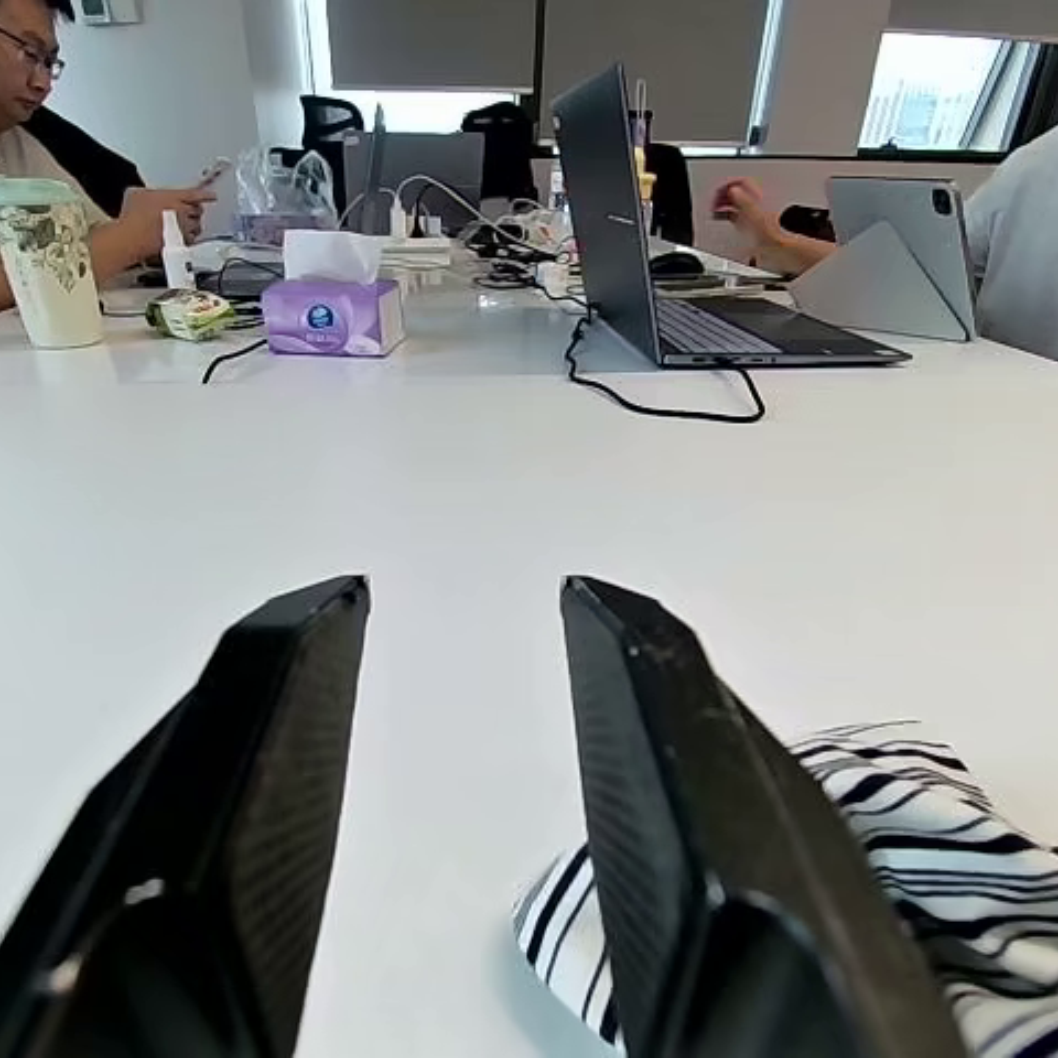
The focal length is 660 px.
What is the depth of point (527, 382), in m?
0.602
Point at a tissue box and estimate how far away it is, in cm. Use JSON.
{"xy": [338, 309], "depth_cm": 65.5}
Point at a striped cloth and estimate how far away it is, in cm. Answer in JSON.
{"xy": [924, 880], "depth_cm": 13.0}
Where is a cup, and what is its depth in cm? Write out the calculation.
Location: (51, 261)
Edge pixels: (8, 270), (86, 240)
Size in pixels = √((86 − 8)² + (270 − 240)²) = 84 px
Physical size ≈ 7.6 cm
Distance = focal length × physical size / size in pixels = 660 × 7.6 / 84 = 59.7 cm
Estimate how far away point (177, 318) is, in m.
0.713
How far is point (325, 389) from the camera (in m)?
0.583
